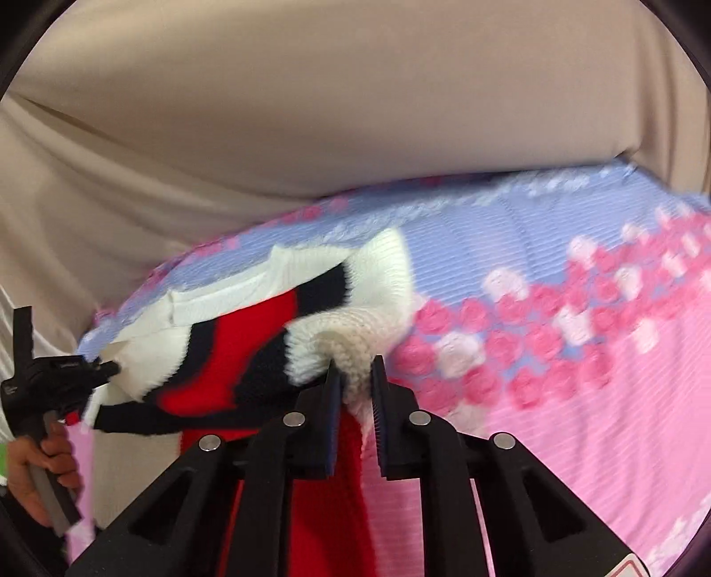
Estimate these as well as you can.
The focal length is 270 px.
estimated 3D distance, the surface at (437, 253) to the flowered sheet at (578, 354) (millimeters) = 166
